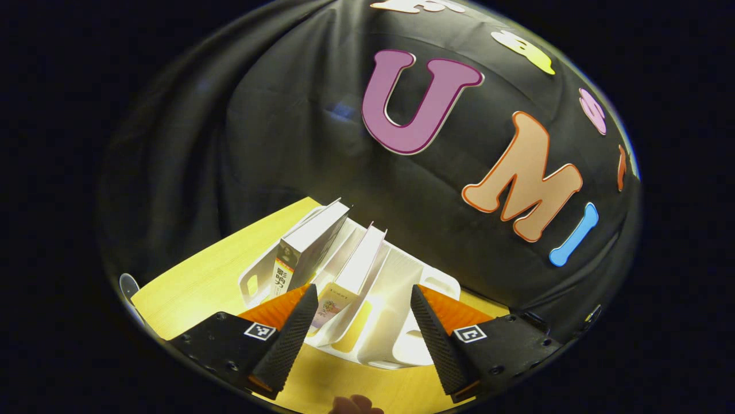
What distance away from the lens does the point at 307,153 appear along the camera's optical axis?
21.59 inches

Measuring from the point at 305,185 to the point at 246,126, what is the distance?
0.32m

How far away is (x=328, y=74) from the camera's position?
1.288 ft

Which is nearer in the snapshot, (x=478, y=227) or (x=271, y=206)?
(x=478, y=227)

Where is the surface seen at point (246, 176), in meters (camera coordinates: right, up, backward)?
(-0.410, 0.129, -0.512)

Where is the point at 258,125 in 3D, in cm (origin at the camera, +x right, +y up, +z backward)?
(-33.1, 29.1, -42.7)

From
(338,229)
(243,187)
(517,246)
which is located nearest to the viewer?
(338,229)

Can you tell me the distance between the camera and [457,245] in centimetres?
51.4

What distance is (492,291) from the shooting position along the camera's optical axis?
0.55 meters

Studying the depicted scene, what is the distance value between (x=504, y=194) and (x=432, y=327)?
17.06 inches

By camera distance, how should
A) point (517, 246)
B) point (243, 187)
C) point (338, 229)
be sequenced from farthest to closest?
point (243, 187) → point (517, 246) → point (338, 229)

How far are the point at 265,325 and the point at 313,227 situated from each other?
15.9cm

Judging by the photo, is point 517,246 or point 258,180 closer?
point 517,246

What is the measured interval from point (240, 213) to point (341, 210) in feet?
1.72

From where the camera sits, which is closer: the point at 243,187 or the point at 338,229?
the point at 338,229

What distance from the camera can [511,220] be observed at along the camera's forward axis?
0.40 meters

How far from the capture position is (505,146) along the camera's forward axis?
1.071 feet

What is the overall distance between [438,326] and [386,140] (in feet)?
1.47

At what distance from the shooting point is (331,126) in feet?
1.59

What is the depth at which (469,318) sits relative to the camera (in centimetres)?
8.0

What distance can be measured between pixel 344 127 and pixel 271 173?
0.29 metres

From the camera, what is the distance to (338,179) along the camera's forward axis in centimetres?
57.2

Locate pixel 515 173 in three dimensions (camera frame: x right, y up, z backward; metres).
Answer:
(0.354, 0.100, -0.328)
